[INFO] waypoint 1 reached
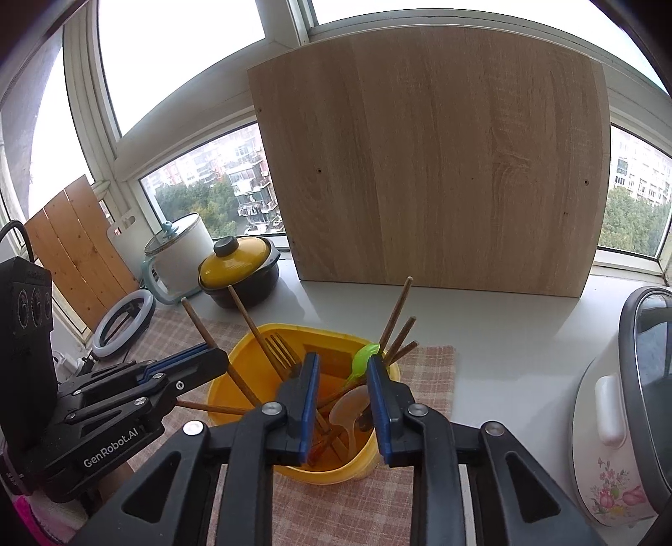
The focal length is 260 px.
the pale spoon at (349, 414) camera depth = 177 millimeters
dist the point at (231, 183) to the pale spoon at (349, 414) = 602 millimeters
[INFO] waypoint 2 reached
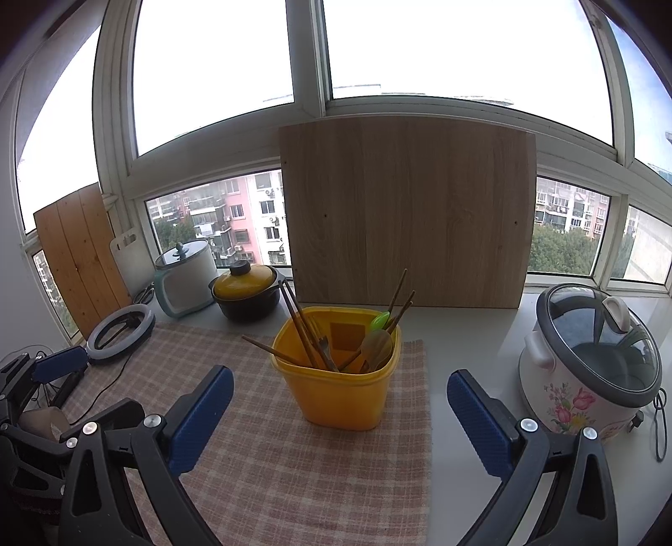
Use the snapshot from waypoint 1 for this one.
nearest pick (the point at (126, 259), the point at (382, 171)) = The point at (382, 171)
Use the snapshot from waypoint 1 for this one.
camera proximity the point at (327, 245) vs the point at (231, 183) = The point at (327, 245)
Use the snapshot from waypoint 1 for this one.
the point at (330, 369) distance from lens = 253 millimeters
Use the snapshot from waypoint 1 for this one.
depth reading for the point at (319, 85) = 277 millimeters
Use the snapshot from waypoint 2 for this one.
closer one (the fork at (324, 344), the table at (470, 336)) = The fork
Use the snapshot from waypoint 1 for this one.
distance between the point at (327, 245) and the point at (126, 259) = 712 millimeters
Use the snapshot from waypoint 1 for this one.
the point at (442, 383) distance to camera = 293 millimeters
